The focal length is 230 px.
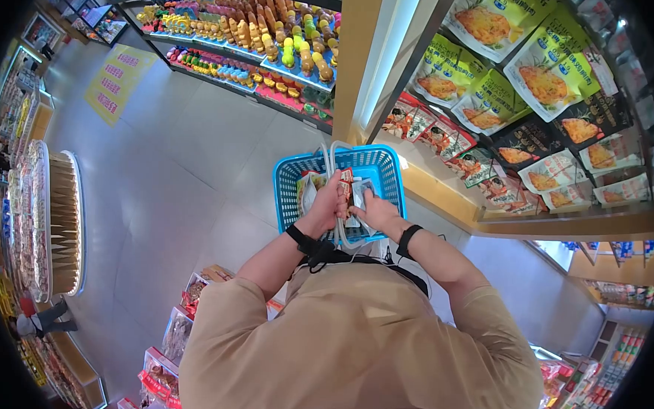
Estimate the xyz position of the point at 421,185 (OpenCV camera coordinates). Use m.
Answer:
(0.605, -0.116, 1.383)

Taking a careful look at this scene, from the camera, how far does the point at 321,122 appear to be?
4.592ft

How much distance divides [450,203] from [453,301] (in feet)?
4.042

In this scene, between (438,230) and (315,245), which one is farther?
(438,230)

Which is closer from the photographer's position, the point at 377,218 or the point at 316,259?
the point at 316,259

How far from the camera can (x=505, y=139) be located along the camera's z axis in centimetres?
53.0

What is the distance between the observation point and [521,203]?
827 millimetres

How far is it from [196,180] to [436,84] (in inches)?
64.62

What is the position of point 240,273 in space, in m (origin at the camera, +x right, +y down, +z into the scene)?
(-0.174, 0.141, 0.425)

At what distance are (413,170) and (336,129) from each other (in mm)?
634

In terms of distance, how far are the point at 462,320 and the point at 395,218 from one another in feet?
0.979

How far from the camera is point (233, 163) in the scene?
154.1 centimetres

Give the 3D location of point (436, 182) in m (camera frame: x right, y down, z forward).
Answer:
(0.711, -0.133, 1.371)

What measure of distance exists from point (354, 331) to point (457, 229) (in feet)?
5.183

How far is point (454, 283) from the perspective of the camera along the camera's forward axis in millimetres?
376

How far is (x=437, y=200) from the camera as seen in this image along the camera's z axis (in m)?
1.403

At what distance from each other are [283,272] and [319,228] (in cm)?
11.8

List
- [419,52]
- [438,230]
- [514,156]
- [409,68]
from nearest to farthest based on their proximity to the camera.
[419,52], [409,68], [514,156], [438,230]

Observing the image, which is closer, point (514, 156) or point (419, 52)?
point (419, 52)

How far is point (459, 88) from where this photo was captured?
50.5 centimetres

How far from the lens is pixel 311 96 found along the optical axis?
123.0 centimetres

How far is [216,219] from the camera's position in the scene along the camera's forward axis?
1.538 metres

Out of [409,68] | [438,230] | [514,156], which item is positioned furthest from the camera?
[438,230]
